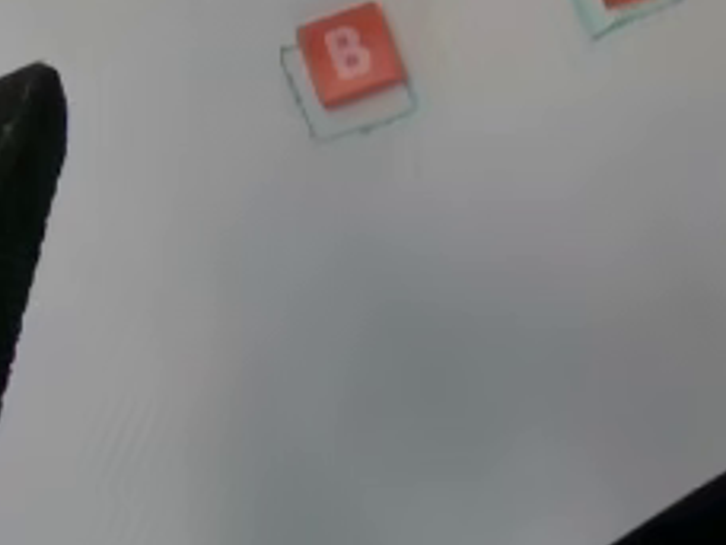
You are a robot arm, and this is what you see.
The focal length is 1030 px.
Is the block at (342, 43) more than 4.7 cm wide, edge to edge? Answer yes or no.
No.
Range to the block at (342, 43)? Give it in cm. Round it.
36 cm.
